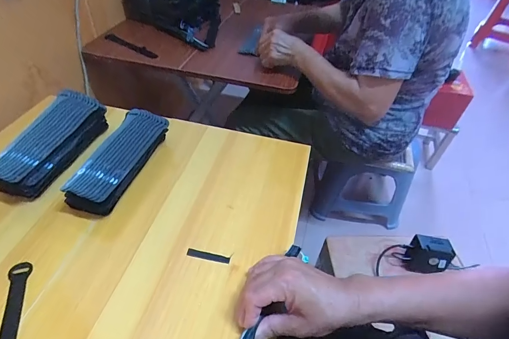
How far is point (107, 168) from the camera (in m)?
0.49
